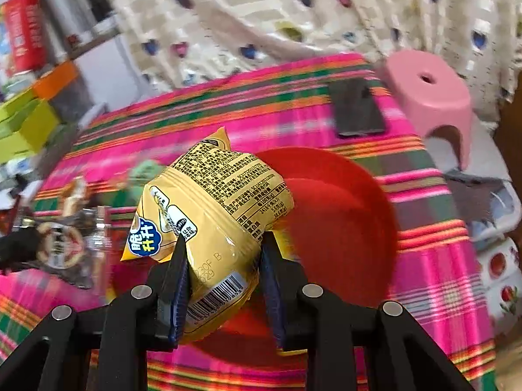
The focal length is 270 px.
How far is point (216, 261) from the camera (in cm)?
10.2
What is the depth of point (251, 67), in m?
0.686
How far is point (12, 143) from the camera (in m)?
0.581
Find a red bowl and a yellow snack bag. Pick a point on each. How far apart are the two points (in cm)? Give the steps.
Red bowl: at (350, 205), depth ~ 25.2 cm
Yellow snack bag: at (211, 205), depth ~ 11.2 cm
Offset across the image ~ 13.7 cm
Depth offset = 25.2 - 11.2 = 14.0 cm
Total distance = sqrt(offset across the image**2 + depth offset**2) = sqrt(13.7**2 + 14.0**2) = 19.6 cm
